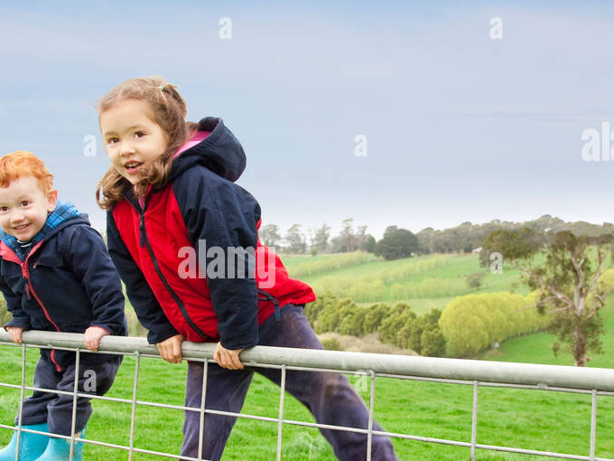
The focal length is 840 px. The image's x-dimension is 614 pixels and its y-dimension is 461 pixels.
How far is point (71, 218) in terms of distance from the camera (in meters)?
3.34

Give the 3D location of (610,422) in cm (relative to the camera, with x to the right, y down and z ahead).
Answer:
(494, 314, 1405)

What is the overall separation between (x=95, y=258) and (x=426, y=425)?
8.56 m

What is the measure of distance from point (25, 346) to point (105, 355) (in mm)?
531

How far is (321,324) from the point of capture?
18066mm

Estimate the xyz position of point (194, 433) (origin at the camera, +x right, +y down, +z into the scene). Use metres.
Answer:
(-0.34, 0.62, 2.51)

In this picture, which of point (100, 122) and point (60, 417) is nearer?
point (100, 122)

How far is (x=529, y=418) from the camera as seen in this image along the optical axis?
12.0 meters

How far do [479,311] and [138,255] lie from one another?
17377 mm

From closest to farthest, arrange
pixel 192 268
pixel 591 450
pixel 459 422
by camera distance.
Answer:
1. pixel 591 450
2. pixel 192 268
3. pixel 459 422

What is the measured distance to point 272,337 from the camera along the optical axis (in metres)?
2.60

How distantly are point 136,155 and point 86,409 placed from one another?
3.39 feet

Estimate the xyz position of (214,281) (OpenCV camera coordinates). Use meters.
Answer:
(-0.25, 0.14, 2.29)

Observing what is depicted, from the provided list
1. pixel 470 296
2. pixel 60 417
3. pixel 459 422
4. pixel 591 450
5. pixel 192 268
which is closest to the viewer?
pixel 591 450

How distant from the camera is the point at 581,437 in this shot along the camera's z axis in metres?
11.3

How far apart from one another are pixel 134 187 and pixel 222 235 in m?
0.39

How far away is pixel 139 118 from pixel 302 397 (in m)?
0.95

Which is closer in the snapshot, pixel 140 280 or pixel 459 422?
pixel 140 280

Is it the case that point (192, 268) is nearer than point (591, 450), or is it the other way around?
point (591, 450)

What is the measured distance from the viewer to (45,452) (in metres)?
2.90

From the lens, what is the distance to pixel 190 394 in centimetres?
251

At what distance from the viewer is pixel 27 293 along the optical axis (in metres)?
3.41

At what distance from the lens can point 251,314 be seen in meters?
2.26
